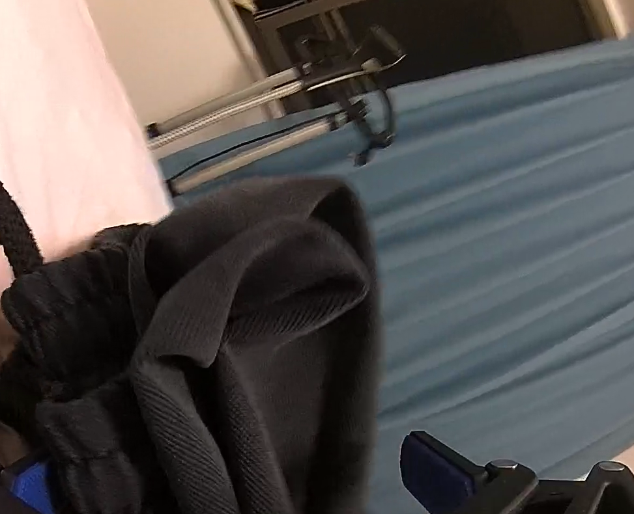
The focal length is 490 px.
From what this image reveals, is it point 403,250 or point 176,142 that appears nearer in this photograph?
point 176,142

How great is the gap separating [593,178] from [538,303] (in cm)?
49.7

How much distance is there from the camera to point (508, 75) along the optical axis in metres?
1.38

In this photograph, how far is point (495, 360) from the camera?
1638 mm

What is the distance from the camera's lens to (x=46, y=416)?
9.3cm

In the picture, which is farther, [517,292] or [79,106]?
[517,292]

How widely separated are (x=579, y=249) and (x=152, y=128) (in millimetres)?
1446

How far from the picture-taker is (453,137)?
4.748 ft

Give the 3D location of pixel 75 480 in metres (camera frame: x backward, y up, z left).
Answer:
(-0.094, -0.051, 0.055)

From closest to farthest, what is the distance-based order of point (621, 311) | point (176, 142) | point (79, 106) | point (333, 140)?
1. point (79, 106)
2. point (176, 142)
3. point (333, 140)
4. point (621, 311)

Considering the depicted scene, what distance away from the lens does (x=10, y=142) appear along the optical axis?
0.19 meters

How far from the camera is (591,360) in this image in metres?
1.70

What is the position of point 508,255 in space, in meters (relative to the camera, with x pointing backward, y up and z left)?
(-1.561, 0.020, -0.643)

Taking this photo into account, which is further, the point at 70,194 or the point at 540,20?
the point at 540,20

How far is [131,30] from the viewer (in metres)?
1.30

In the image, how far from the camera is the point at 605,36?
1.63m

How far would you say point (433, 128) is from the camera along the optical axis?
143.1cm

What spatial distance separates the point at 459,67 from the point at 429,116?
0.32 meters

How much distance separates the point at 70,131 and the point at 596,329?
1903 mm

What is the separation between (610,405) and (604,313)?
0.44 m

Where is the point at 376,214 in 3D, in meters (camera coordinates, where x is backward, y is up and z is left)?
(-1.472, 0.129, -0.181)

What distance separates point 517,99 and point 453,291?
2.194 ft

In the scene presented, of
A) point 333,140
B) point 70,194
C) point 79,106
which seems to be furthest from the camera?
point 333,140
